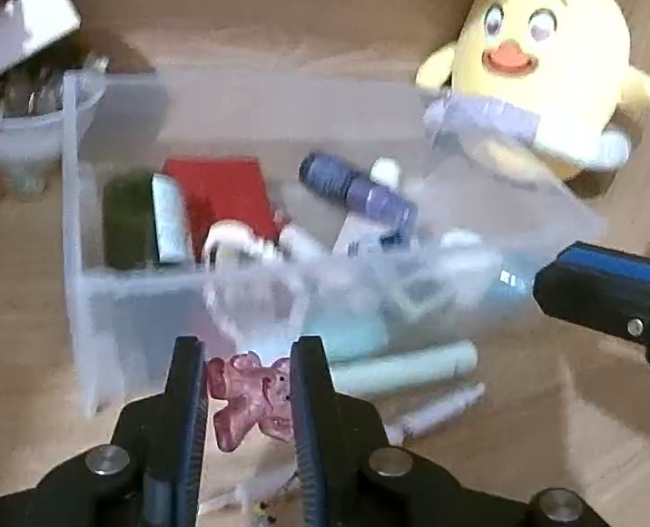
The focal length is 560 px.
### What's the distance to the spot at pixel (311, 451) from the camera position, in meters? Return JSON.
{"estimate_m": 0.085}

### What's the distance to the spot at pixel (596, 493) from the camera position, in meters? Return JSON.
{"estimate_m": 0.232}

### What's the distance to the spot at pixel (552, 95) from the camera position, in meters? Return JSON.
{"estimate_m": 0.366}

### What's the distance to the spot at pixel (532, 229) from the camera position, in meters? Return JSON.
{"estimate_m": 0.316}

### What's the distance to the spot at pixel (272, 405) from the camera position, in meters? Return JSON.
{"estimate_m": 0.123}

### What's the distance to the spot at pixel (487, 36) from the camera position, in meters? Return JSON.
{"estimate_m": 0.397}

